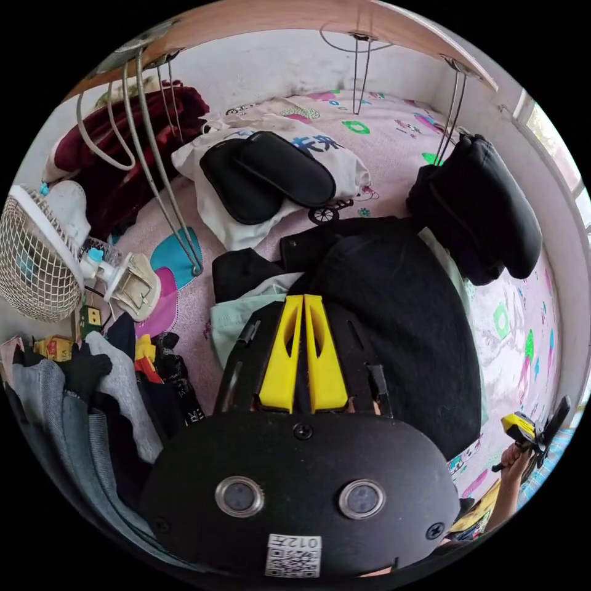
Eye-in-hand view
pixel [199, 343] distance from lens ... 14 inches
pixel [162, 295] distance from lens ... 16 inches
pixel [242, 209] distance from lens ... 13 inches
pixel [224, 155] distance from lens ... 11 inches
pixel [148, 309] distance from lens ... 15 inches
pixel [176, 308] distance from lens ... 15 inches
